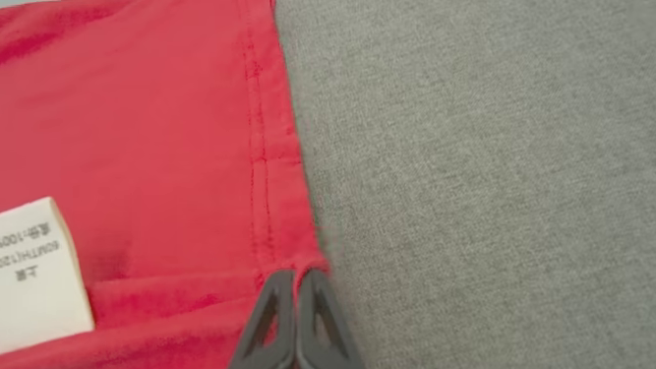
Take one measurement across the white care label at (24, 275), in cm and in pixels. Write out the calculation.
True size ≈ 3.2 cm
Edges: (7, 210), (42, 342)
Size in pixels = √((42 − 7)² + (342 − 210)²) = 137 px
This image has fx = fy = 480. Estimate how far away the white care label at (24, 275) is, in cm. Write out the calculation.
Distance from the camera = focal length × true size ÷ size in pixels = 480 × 3.2 ÷ 137 = 11.2 cm
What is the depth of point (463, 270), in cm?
13.9
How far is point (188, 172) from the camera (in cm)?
17.9
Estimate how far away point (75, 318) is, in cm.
11.5
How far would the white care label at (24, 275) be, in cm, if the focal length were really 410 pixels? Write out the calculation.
Distance from the camera = focal length × true size ÷ size in pixels = 410 × 3.2 ÷ 137 = 9.6 cm
